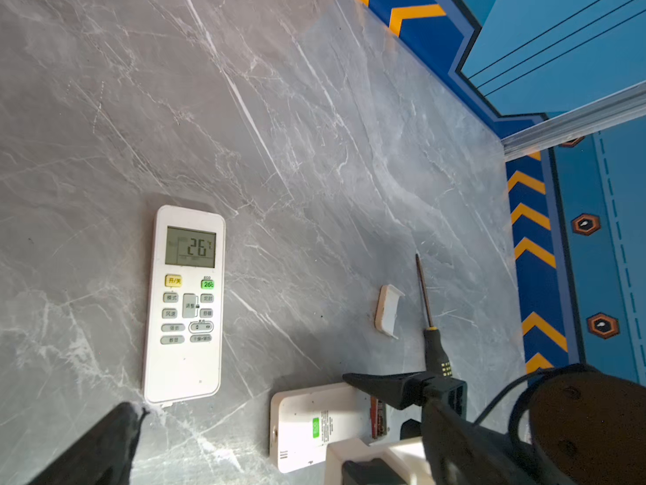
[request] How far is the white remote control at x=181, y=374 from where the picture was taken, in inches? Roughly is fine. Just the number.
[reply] 8
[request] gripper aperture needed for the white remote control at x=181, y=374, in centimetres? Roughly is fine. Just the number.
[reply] 5
